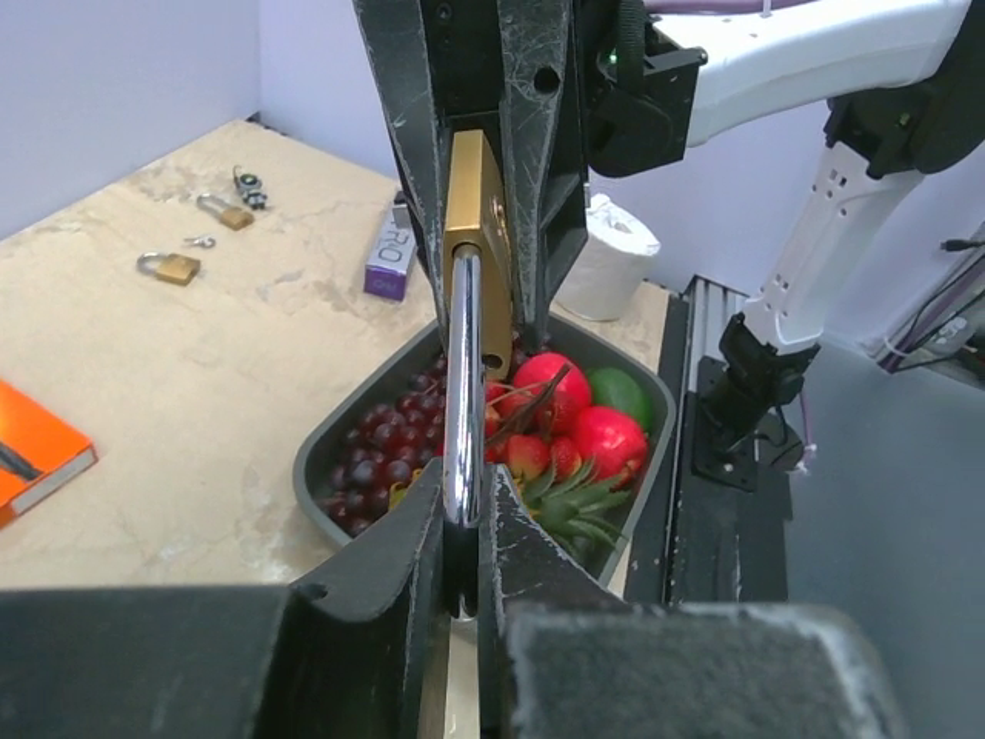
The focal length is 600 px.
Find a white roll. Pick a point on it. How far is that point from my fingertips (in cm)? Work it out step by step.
Where the fingertips would meet: at (469, 473), depth ≈ 14.8 cm
White roll: at (613, 265), depth ≈ 72.3 cm
Forward = object depth - fingertip depth = 72.3 - 14.8 = 57.5 cm
Right of the fingertips ≈ 14.2 cm
Down from the fingertips ≈ -15.5 cm
Straight-line distance = √(forward² + right² + down²) = √(57.5² + 14.2² + (-15.5)²) = 61.2 cm
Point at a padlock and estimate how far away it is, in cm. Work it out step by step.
Position in the image: (173, 268)
Edge pixels: (137, 259), (196, 273)
Apparent size = √((196 - 137)² + (273 - 259)²) = 61 px
True size ≈ 6.8 cm
Depth = focal length × true size / apparent size = 600 × 6.8 / 61 = 66.9 cm
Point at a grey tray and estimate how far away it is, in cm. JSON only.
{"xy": [587, 350], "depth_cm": 65.6}
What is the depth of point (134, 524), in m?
0.449
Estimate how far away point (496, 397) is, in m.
0.545
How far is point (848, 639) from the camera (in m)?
0.032
